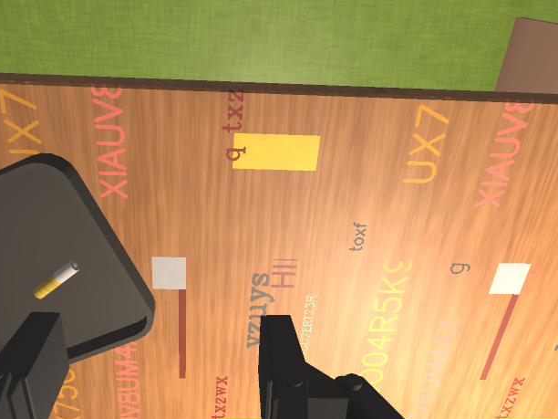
Q1. Along the line the hand is pointing, how far ahead of the fingertips does the tray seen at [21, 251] lie? A rough figure will do.
A1. around 9in

Q2. Distance of the battery from the gripper fingertips? A rough figure will do.
A2. around 11in

Q3. What lateral correction lines the TCP up with the tray? A rough figure will do.
A3. left: 6in

